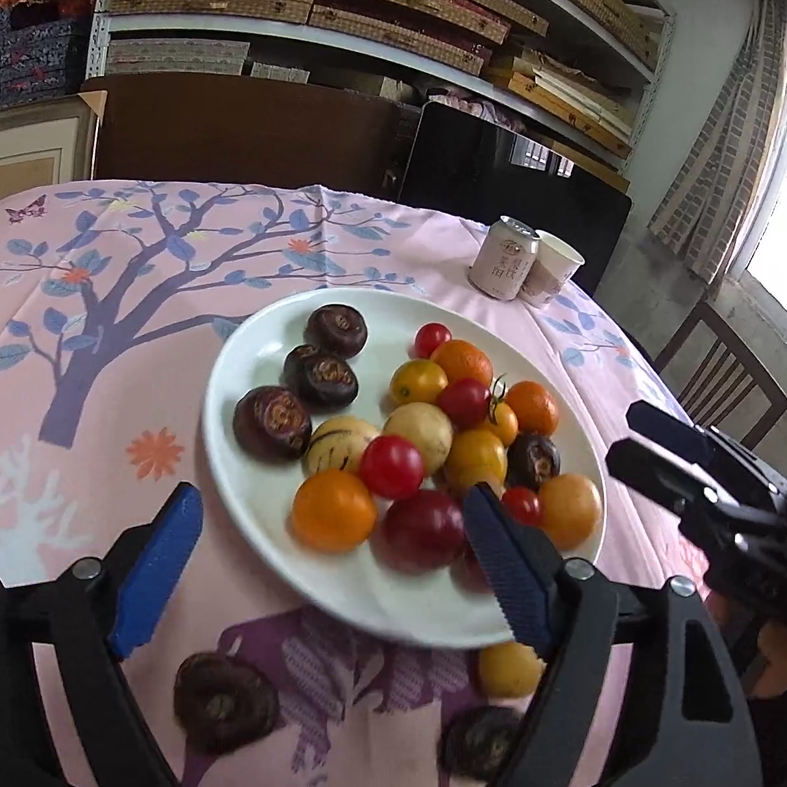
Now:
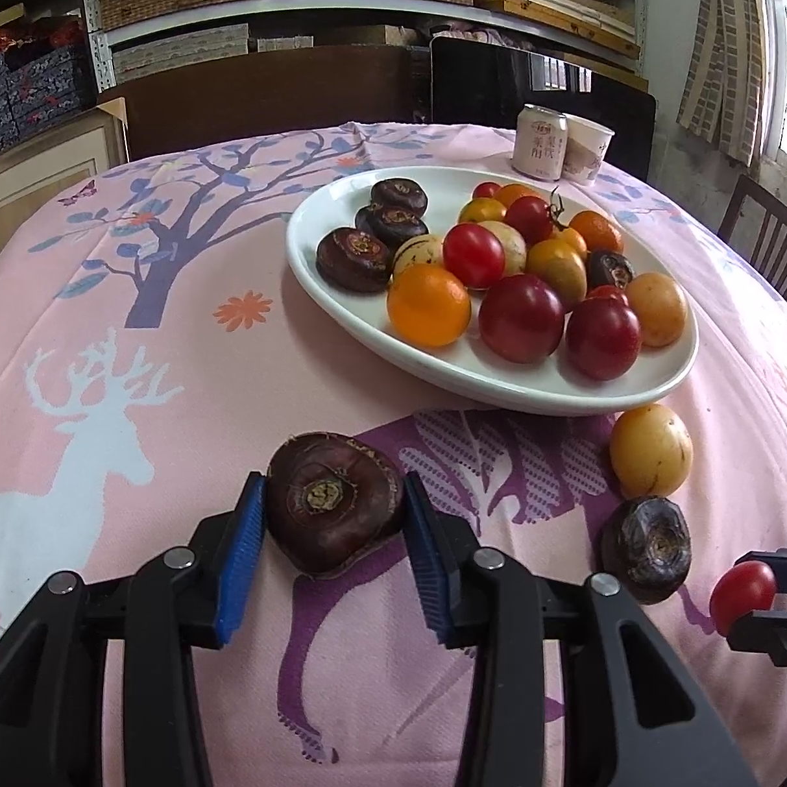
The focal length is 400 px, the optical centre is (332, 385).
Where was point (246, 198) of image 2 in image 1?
[184, 280]
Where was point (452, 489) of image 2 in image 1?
[325, 680]
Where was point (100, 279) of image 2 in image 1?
[21, 355]
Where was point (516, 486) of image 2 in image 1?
[383, 683]
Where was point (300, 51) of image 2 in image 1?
[292, 86]
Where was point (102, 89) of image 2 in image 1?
[89, 76]
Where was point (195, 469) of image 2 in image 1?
hidden
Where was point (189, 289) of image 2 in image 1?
[105, 404]
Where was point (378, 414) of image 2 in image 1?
[269, 605]
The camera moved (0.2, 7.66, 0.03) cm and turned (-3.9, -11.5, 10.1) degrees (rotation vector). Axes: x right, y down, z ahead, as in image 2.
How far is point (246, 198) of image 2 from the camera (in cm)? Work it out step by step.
Match in image 1: (184, 280)
Lens distortion: too large to triangulate
Depth ≈ 32.9 cm
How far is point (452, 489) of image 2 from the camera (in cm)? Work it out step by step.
Match in image 1: (325, 680)
Lens distortion: too large to triangulate
Depth ≈ 14.3 cm
